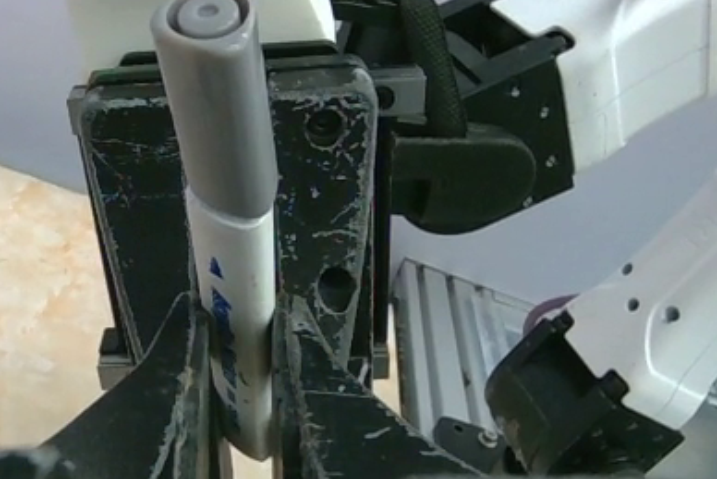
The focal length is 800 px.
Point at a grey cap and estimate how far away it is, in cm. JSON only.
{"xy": [204, 23], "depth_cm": 9.0}
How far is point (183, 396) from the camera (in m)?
0.096
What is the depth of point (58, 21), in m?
0.691
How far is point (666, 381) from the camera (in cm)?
37.7
